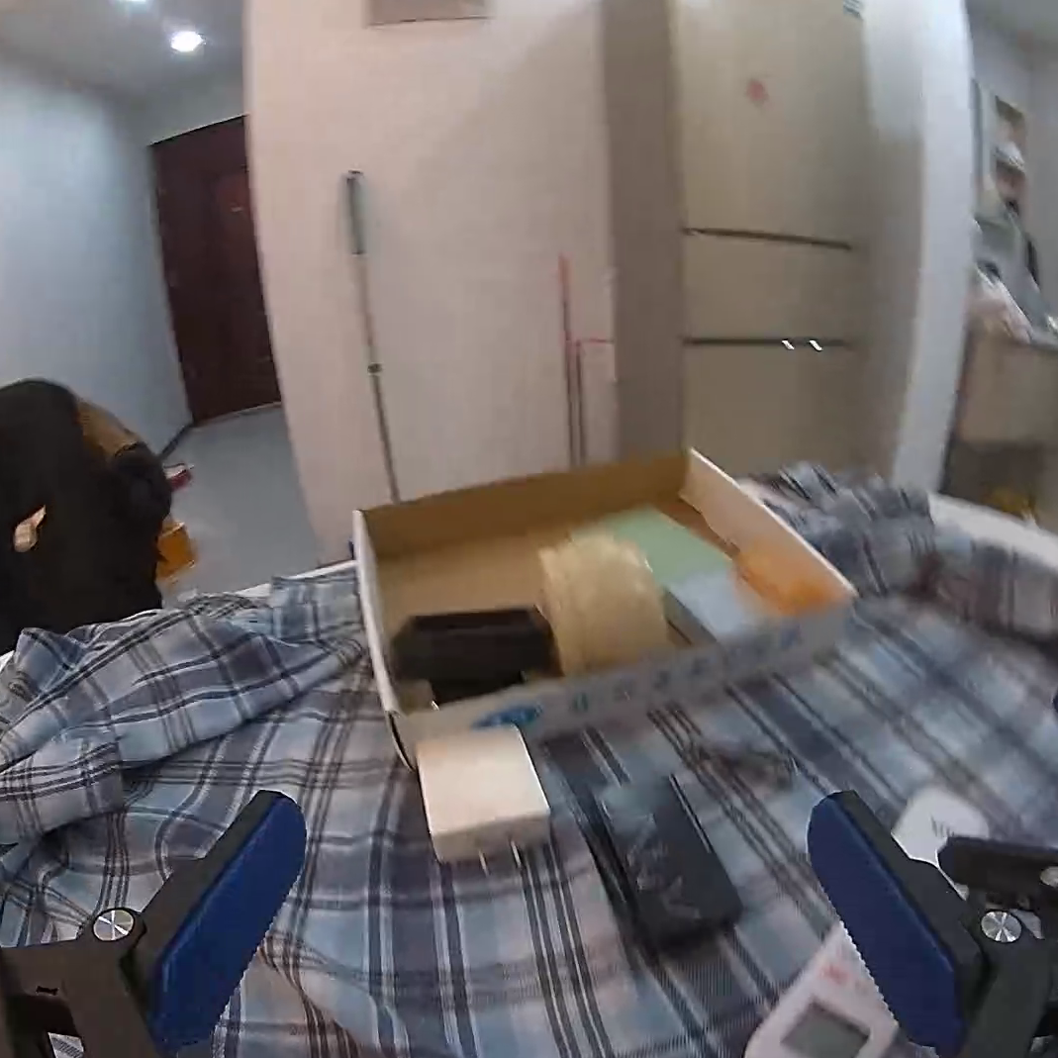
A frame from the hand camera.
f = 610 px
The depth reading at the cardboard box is 246 millimeters.
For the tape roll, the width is 51 millimeters.
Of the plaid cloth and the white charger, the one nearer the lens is the plaid cloth.
